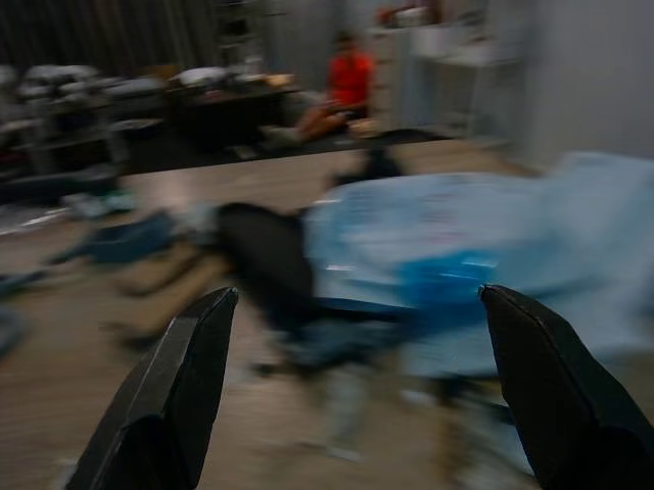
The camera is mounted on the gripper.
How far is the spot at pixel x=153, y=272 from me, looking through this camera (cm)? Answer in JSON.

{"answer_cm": 39.0}

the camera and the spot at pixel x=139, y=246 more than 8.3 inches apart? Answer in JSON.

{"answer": true}

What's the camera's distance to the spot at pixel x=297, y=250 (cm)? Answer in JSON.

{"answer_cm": 37.0}

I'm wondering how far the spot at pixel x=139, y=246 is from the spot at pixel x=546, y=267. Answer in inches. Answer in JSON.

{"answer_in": 14.3}

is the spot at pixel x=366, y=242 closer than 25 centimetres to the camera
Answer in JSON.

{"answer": false}

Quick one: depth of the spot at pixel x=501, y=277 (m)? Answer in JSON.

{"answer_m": 0.280}

